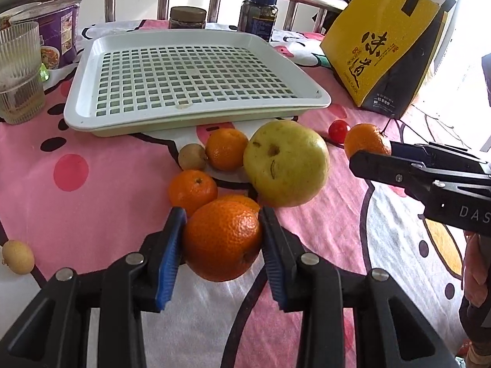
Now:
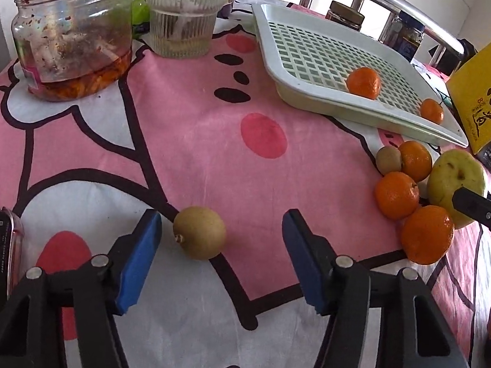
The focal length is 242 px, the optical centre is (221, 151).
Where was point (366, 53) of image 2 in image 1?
[210, 47]
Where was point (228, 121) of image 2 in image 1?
[45, 169]
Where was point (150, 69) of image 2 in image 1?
[0, 140]
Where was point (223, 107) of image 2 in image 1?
[44, 157]
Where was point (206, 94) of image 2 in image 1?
[34, 150]
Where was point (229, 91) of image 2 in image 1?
[52, 140]
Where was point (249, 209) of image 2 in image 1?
[53, 234]
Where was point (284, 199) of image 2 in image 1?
[81, 219]
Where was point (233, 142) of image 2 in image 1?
[47, 185]
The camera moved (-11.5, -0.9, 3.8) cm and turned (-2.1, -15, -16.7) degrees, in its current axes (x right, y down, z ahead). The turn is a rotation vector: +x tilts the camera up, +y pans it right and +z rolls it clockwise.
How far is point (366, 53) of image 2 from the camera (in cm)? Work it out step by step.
Match in image 1: (210, 47)
Lens distortion: too large to triangulate
Depth ≈ 34.2 cm
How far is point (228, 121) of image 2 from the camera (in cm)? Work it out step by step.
Match in image 1: (45, 169)
Lens distortion: too large to triangulate
Depth ≈ 18.1 cm
